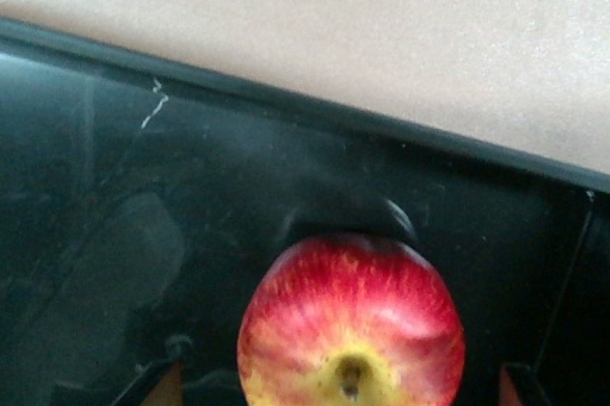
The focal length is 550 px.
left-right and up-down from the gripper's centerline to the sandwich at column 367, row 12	No sandwich in this image
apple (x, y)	column 351, row 370
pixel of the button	Not visible
